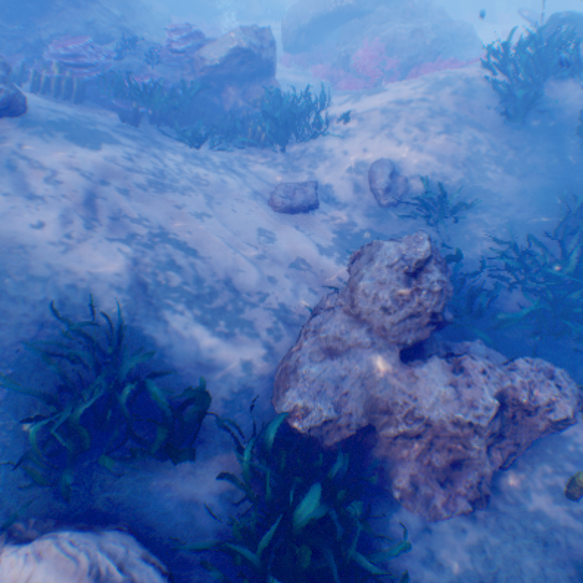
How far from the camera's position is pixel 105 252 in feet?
22.4

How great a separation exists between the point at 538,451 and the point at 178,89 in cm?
1170

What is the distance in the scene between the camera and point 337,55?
58.6ft

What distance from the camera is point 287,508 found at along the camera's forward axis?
4816 mm

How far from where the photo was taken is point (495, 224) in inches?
368

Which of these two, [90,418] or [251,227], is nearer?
[90,418]

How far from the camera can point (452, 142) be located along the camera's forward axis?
33.8 ft

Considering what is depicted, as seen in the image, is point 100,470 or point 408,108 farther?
point 408,108

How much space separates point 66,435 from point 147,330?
1570 millimetres

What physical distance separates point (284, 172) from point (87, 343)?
21.0ft

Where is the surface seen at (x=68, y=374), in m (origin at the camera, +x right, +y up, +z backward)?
(-2.57, -0.91, -5.72)

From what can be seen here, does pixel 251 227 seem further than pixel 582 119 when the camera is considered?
No

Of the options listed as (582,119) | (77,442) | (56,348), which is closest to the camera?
(77,442)

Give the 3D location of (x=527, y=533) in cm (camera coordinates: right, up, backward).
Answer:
(256, -256, -539)

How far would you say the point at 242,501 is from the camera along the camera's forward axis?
17.3 feet

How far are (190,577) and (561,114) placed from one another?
1168cm

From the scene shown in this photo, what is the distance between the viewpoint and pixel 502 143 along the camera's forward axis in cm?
1047

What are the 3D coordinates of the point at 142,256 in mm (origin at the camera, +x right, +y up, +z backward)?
(-2201, 555, -7037)

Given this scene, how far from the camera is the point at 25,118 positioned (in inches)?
330

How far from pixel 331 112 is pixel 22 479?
10359mm

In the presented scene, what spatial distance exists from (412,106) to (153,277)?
25.2 feet

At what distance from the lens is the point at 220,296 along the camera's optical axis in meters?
7.14

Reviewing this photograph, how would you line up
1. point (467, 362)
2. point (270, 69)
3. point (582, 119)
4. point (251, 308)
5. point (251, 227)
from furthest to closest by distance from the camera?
point (270, 69), point (582, 119), point (251, 227), point (251, 308), point (467, 362)
